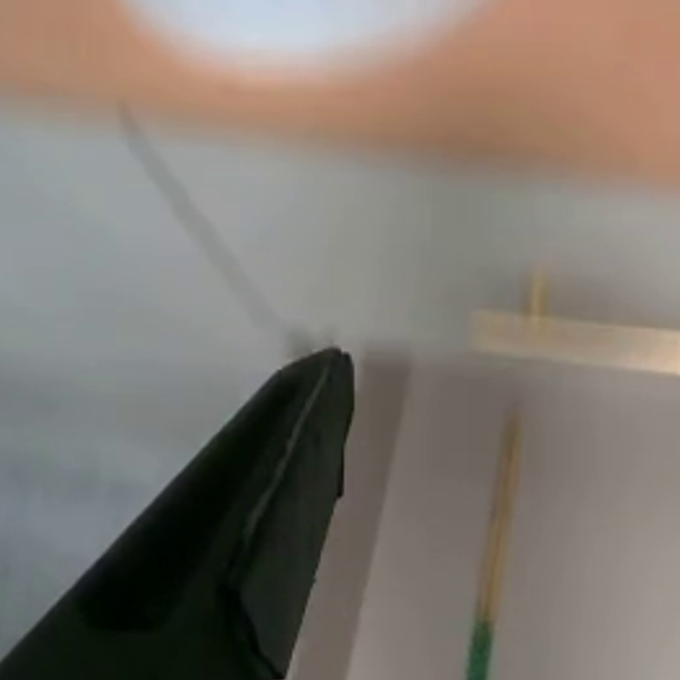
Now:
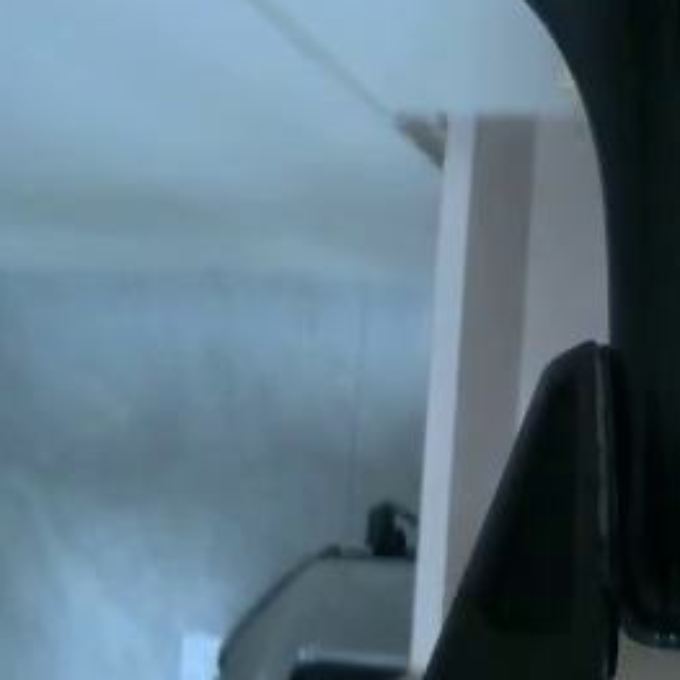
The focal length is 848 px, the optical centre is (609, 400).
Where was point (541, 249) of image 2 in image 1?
[402, 476]
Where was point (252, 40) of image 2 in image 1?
[183, 247]
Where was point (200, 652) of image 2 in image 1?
out of view
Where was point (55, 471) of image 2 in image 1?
out of view
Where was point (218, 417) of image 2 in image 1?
out of view
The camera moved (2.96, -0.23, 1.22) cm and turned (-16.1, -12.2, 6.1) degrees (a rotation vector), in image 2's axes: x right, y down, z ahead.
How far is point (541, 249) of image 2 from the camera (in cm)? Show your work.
Match in image 1: (402, 476)
Lens distortion: small
Corrected for the turn = (402, 476) rotated by (16.1, 12.2, -6.1) degrees = (582, 248)
Disparity in x = 582 - 541 = 41 px
Pixels from centre = 582 - 609 = -27 px
Depth = (focal length * move right - pixels from centre * move ahead) / disparity = (848 * 2.96 - (-27) * 1.22) / 41 = (2510.08 - (-32.94)) / 41 = 2543.02 / 41 = 62.0 cm
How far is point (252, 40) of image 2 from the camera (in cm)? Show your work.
Match in image 1: (183, 247)
Lens distortion: small
Corrected for the turn = (183, 247) rotated by (16.1, 12.2, -6.1) degrees = (339, 44)
Disparity in x = 339 - 252 = 87 px
Pixels from centre = 339 - 609 = -270 px
Depth = (focal length * move right - pixels from centre * move ahead) / disparity = (848 * 2.96 - (-270) * 1.22) / 87 = (2510.08 - (-329.4)) / 87 = 2839.48 / 87 = 32.6 cm
